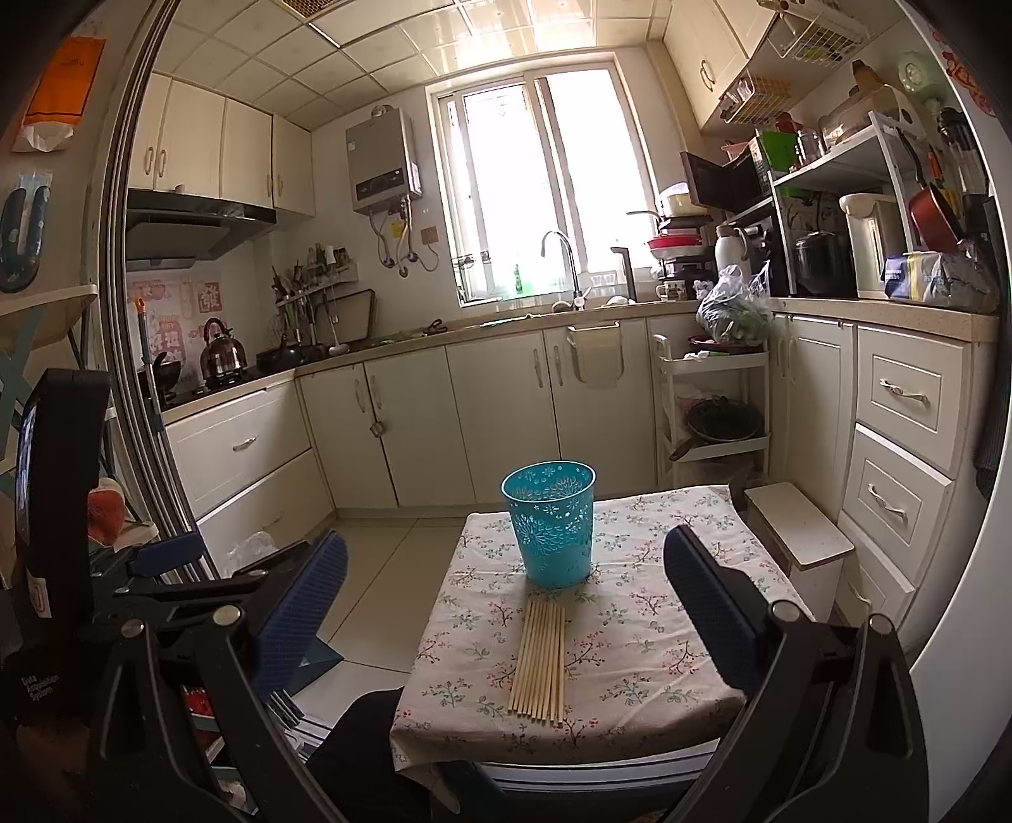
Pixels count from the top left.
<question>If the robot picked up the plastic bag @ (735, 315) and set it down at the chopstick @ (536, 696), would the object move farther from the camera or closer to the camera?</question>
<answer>closer</answer>
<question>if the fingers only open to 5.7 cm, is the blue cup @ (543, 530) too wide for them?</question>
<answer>yes</answer>
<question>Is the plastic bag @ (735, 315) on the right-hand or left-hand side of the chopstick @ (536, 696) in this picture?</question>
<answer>right</answer>
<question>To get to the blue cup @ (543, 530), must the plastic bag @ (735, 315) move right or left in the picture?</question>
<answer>left</answer>
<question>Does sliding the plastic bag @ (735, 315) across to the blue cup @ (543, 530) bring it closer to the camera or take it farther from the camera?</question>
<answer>closer</answer>
